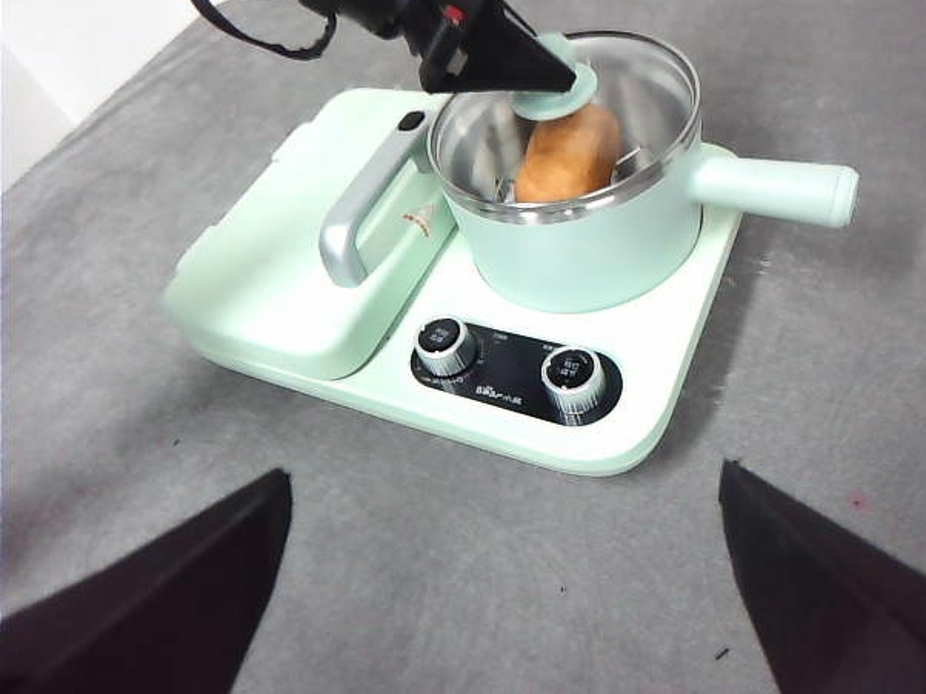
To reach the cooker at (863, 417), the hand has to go right.
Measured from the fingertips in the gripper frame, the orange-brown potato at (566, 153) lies 3cm right, 2cm up and 30cm forward.
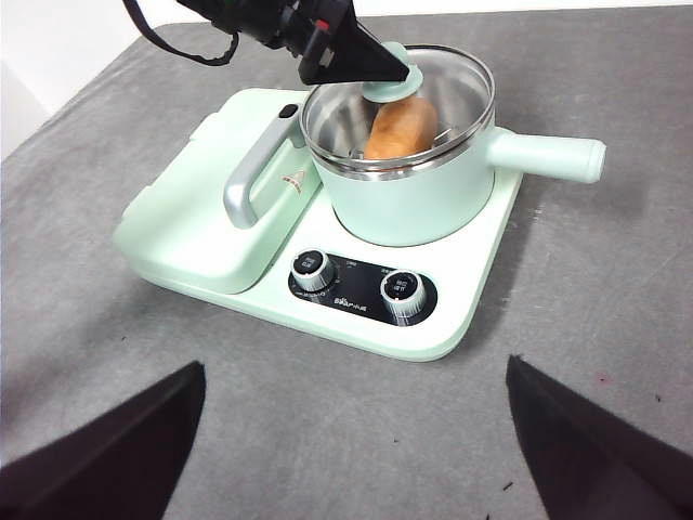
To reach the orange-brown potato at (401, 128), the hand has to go right.
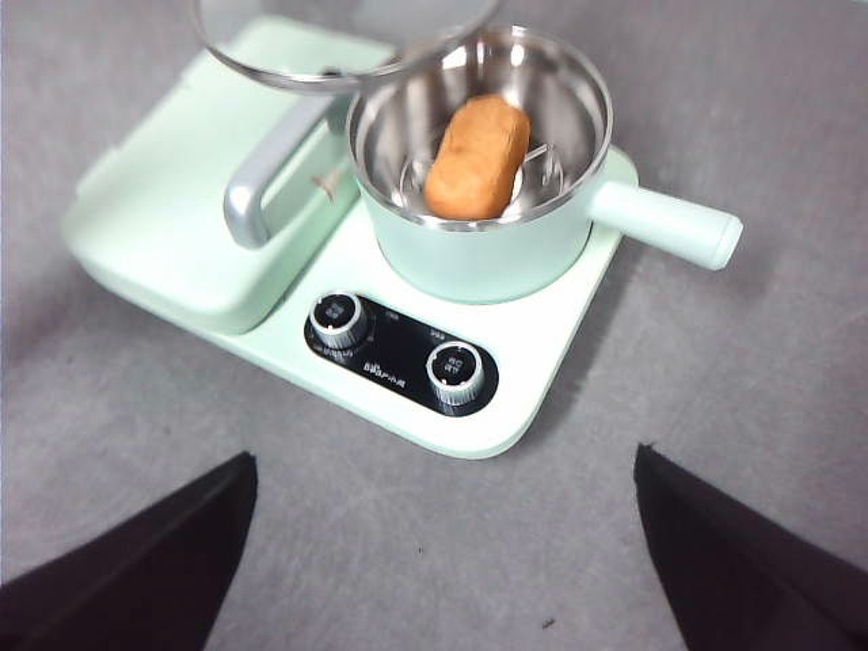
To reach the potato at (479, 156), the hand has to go right.
